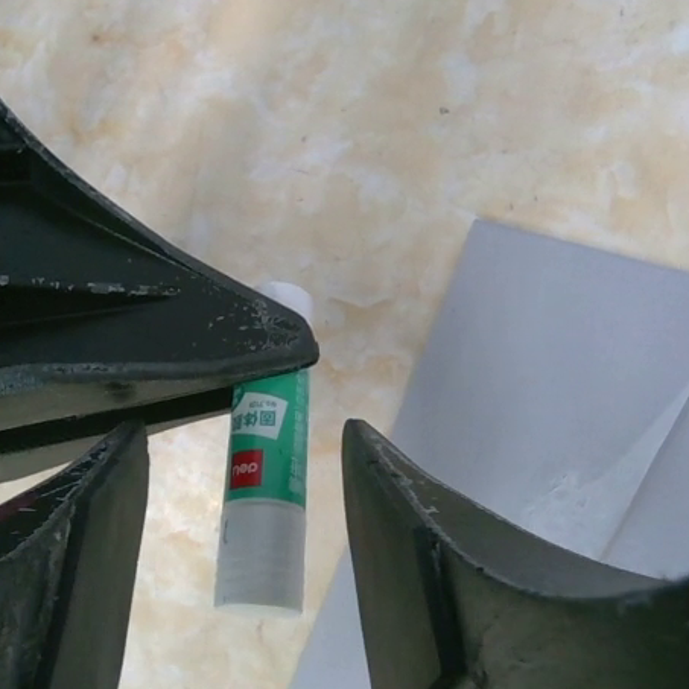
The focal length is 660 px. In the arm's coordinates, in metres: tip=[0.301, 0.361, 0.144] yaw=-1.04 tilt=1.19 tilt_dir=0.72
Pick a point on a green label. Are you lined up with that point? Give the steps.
Green label: at (268, 409)
Spot straight below the gripper: (255, 440)
Gap right in the image ≈ 0.002 m
Gap up in the image ≈ 0.008 m
Image right, in the arm's axes = (cos(yaw), sin(yaw)) = (cos(-1.04), sin(-1.04)) = (0.506, -0.862)
Image up, in the arm's axes = (-sin(yaw), cos(yaw)) = (0.862, 0.506)
Move = gap right × image right + gap up × image up = 0.002 × (0.506, -0.862) + 0.008 × (0.862, 0.506) = (0.008, 0.002) m
New position = tip + move = (0.301, 0.361) + (0.008, 0.002) = (0.309, 0.363) m
Distance to move = √(0.008² + 0.002²) = 0.008 m
Lined up (within 0.02 m)? 0.008 < 0.02, so yes
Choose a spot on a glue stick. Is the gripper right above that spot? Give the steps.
Glue stick: at (263, 510)
Spot straight below the gripper: (255, 440)
Gap right in the image ≈ 0.003 m
Gap up in the image ≈ -0.015 m
Image right, in the arm's axes = (cos(yaw), sin(yaw)) = (cos(-1.04), sin(-1.04)) = (0.506, -0.862)
Image up, in the arm's axes = (-sin(yaw), cos(yaw)) = (0.862, 0.506)
Move = gap right × image right + gap up × image up = 0.003 × (0.506, -0.862) + (-0.015) × (0.862, 0.506) = (-0.011, -0.010) m
New position = tip + move = (0.301, 0.361) + (-0.011, -0.010) = (0.290, 0.351) m
Distance to move = √((-0.011)² + (-0.010)²) = 0.015 m
Lined up (within 0.02 m)? 0.015 < 0.02, so yes
